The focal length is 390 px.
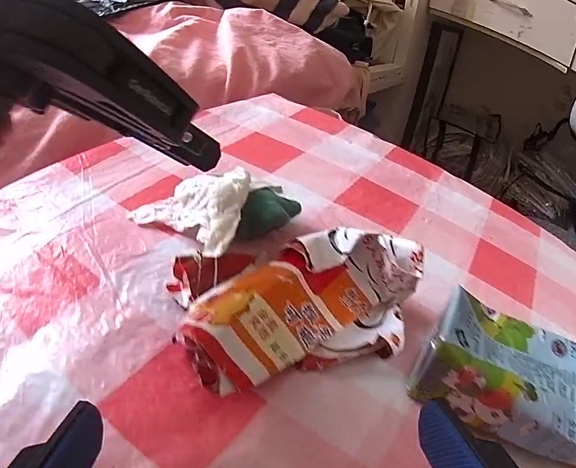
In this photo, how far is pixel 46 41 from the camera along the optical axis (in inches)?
3.08

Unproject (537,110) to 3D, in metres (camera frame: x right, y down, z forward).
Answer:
(0.950, -0.508, 1.238)

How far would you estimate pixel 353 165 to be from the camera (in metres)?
0.351

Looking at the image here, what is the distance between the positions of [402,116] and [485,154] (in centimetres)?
31.7

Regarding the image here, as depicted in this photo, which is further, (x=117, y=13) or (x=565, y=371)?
(x=117, y=13)

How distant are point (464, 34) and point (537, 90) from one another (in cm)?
34.8

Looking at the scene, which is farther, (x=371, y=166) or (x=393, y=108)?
(x=393, y=108)

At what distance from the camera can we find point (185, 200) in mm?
246

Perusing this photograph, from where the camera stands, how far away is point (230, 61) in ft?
1.547

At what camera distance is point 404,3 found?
880 millimetres

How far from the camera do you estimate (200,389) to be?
0.160m

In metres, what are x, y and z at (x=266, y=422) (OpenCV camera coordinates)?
(-0.008, 0.079, 0.152)

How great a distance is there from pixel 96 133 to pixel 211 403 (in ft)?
0.919

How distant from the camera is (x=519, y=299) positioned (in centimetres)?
24.4

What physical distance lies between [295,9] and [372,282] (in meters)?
0.627

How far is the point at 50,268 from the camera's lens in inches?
7.90

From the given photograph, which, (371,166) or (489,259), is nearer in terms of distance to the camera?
(489,259)

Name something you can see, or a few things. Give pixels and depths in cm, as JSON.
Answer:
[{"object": "light blue carton", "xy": [535, 391], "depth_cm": 14.1}, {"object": "crushed wrapper", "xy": [299, 313], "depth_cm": 18.2}]
